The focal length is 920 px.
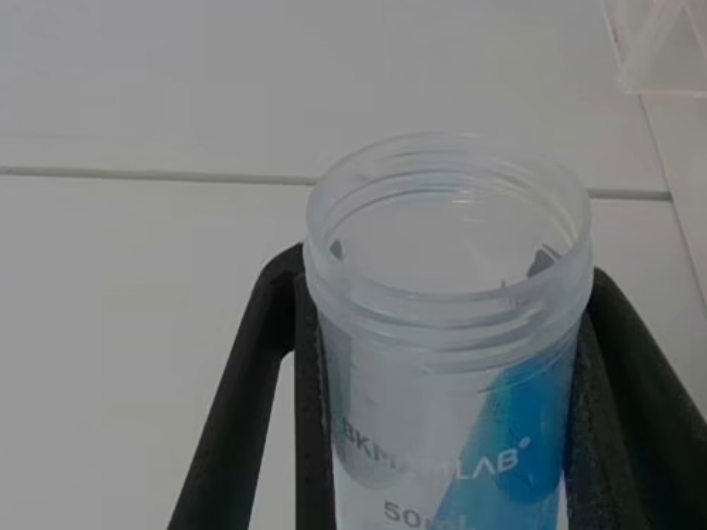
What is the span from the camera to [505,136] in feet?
1.51

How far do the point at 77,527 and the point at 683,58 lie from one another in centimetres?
28.0

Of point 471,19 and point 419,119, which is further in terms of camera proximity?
point 471,19

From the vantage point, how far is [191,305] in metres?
0.38

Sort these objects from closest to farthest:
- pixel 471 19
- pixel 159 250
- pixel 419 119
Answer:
pixel 159 250, pixel 419 119, pixel 471 19

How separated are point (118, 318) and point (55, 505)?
0.08 metres

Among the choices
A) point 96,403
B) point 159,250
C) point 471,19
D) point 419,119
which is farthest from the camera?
point 471,19

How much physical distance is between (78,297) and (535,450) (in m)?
0.30

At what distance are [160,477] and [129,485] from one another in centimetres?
1.2

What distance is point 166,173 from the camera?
0.42 metres

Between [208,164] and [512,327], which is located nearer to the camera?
[512,327]

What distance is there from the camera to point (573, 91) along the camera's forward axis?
19.04 inches

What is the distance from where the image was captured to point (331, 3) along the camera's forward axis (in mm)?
492

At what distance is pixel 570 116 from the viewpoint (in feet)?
1.56

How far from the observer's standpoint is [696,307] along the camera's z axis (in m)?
0.43

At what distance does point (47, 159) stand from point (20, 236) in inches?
1.68

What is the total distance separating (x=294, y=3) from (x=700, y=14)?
0.758 ft

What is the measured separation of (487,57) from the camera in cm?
48.8

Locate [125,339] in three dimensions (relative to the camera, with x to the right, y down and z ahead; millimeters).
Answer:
(-93, 31, 371)

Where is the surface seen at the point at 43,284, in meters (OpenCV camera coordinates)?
(-0.128, 0.009, 0.379)

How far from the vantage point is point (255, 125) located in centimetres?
44.0

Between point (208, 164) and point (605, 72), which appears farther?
point (605, 72)

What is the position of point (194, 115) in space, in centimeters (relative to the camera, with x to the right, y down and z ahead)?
(-7.5, -7.1, 43.9)
